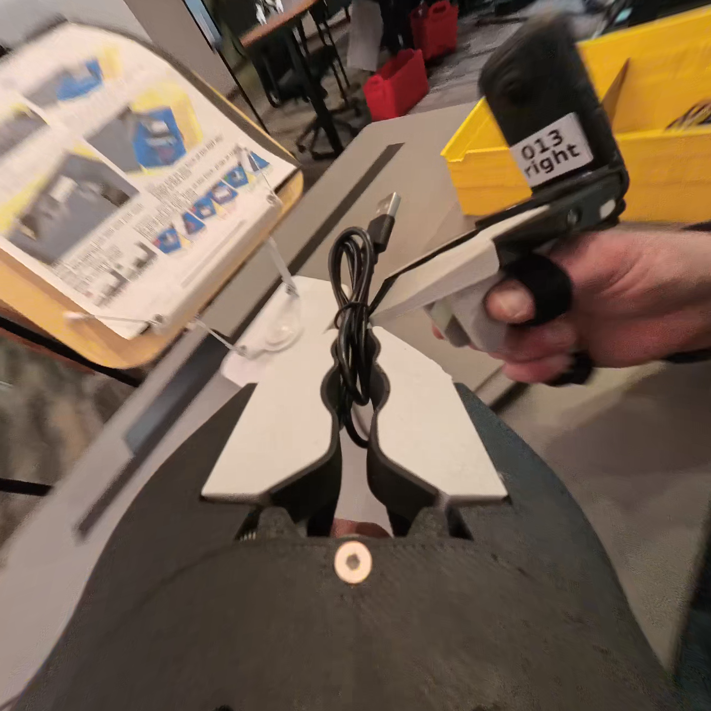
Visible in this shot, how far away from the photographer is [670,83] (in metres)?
0.363

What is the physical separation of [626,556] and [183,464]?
29.5cm

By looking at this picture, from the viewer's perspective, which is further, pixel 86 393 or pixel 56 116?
pixel 86 393

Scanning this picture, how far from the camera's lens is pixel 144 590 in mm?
49

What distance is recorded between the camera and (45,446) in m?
2.084

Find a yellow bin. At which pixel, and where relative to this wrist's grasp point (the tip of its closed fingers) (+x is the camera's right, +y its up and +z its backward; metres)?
(488, 173), offset (0.169, 0.220, -0.235)

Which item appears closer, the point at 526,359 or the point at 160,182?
the point at 526,359

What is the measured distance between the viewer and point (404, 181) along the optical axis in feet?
1.925

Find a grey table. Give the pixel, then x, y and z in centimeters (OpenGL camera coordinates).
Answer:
[577, 461], at (18.6, -8.9, -25.0)

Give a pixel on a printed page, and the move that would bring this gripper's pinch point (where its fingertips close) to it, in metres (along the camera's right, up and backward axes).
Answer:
(134, 173), offset (-0.252, 0.198, -0.198)

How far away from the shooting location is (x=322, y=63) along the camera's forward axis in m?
2.270

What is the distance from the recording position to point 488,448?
7.3 cm

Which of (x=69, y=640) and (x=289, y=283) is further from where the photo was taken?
(x=289, y=283)

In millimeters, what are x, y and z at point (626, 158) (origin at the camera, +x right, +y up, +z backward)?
(263, 191, -289)

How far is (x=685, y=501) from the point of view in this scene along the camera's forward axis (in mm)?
212

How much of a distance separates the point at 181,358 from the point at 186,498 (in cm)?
62.6

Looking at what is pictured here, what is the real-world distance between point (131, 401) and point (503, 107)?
724 millimetres

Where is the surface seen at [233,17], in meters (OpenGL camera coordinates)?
(-0.850, 2.354, -2.078)

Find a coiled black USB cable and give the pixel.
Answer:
(352, 292)

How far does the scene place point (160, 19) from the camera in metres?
4.659

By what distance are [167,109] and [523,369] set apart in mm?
479
